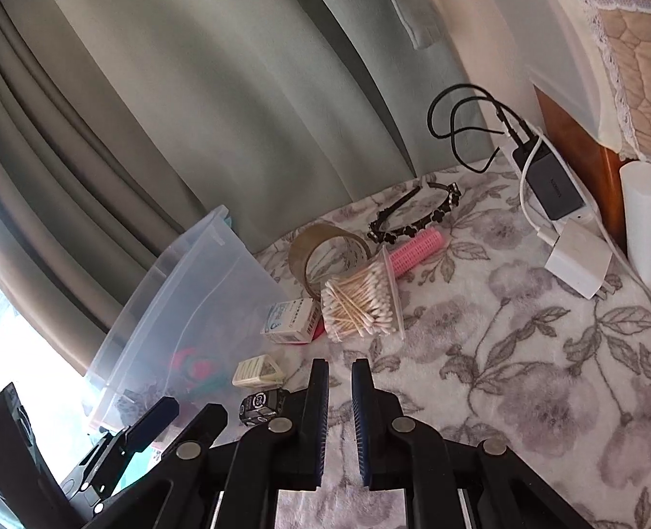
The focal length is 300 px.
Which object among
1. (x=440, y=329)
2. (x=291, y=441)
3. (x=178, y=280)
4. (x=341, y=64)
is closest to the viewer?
(x=291, y=441)

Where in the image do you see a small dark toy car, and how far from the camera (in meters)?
[261, 405], 0.267 meters

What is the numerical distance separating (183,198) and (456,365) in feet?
1.829

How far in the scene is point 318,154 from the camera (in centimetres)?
45.2

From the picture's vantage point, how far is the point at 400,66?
12.04 inches

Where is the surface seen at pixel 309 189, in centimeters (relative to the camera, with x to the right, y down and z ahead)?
(-2.8, -12.8, 49.7)

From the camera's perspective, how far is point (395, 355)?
9.96 inches

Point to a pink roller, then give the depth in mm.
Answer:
(419, 245), 311 mm

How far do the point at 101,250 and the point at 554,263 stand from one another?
0.664 meters

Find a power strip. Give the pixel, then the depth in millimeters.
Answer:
(584,214), 187 millimeters

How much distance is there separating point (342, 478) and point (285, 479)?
0.173 m

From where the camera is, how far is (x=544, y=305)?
19.1cm

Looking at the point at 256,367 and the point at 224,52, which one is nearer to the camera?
the point at 256,367

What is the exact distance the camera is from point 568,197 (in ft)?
0.621

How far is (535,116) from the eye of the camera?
30.7 centimetres

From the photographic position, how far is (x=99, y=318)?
0.396 m

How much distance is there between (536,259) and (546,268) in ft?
0.114

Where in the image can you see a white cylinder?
(646, 219)

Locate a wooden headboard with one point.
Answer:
[585, 151]

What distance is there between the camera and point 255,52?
31.0cm

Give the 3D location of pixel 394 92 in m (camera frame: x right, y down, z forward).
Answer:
(0.087, -0.225, 0.334)

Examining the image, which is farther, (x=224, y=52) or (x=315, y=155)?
(x=315, y=155)
